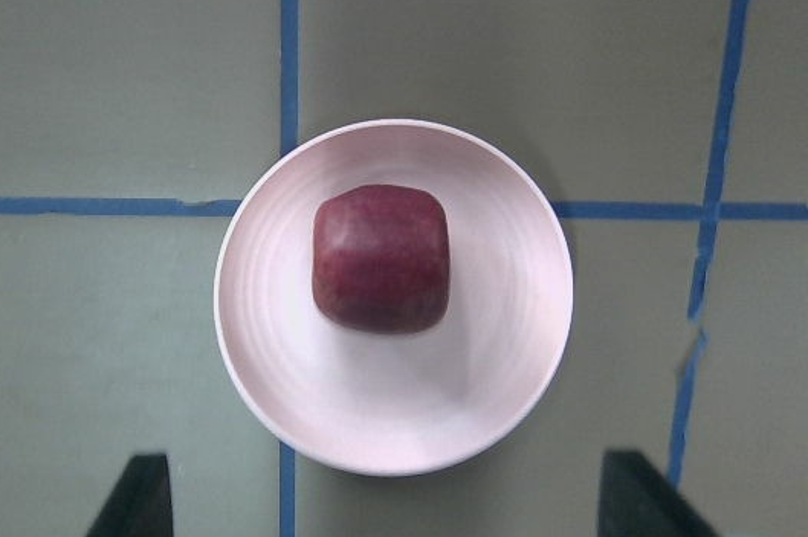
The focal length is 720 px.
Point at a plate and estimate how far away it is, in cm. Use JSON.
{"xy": [368, 403], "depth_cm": 43.1}
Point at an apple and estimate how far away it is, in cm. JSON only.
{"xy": [382, 261], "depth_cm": 33.3}
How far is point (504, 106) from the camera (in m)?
0.40
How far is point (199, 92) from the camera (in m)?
0.40
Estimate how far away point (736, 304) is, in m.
0.42
